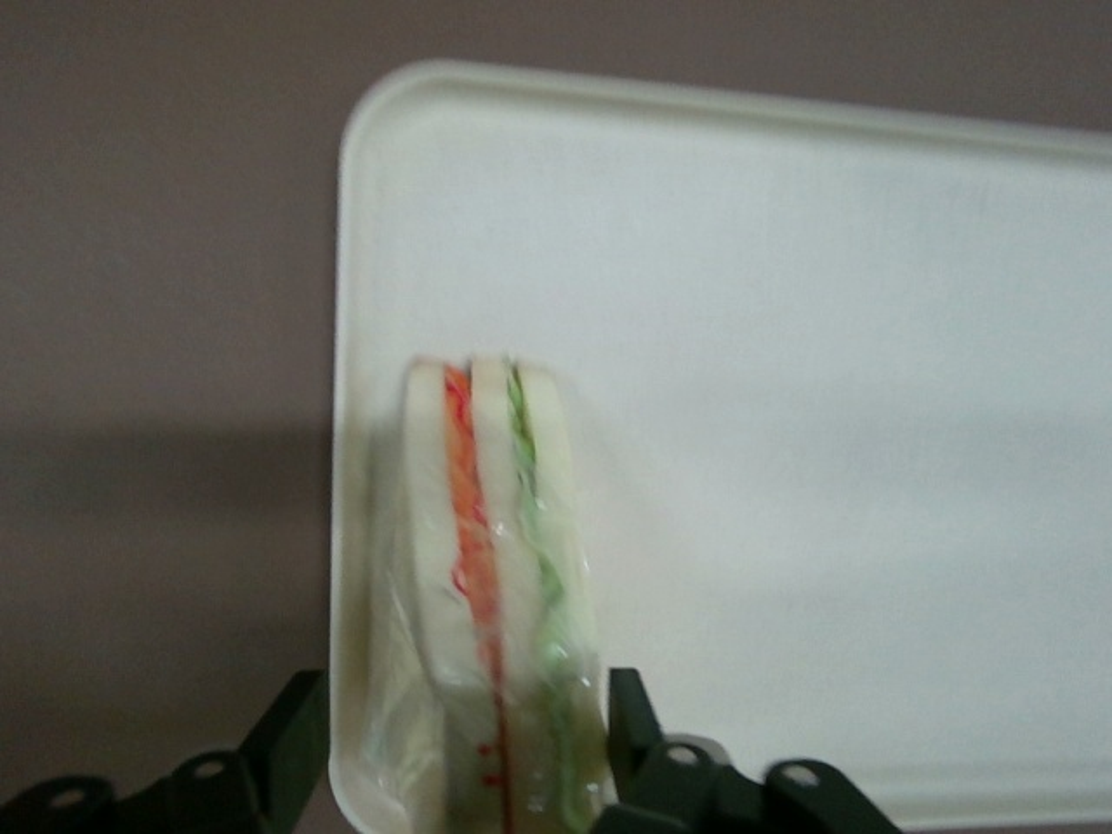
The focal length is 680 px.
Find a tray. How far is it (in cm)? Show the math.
Position in the image: (836, 350)
Edge pixels: (719, 739), (735, 95)
Apparent size = √((735 - 719)² + (739 - 95)²) = 644 px
Physical size ≈ 23.8 cm
Depth = focal length × physical size / apparent size = 680 × 23.8 / 644 = 25.1 cm
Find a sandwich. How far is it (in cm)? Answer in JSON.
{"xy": [496, 608], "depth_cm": 16.0}
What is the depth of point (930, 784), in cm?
27.1
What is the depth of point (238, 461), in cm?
22.8
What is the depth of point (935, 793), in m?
0.272
